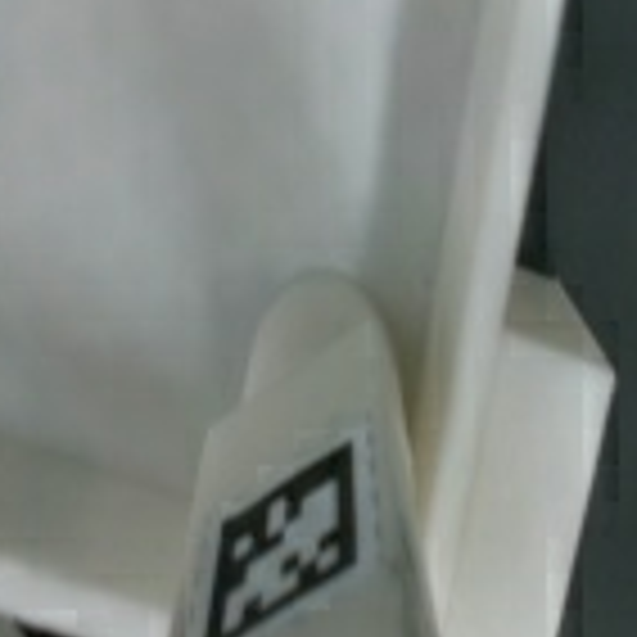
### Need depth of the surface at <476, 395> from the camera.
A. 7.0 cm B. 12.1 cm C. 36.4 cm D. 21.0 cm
B.

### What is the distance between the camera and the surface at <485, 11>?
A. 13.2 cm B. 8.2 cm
A.

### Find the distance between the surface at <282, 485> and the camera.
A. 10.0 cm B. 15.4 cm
A.

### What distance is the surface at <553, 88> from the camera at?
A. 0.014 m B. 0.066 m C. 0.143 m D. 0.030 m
C.

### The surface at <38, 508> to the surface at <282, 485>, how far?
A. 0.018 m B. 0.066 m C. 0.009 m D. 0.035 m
B.

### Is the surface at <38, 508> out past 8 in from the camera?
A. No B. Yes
A.

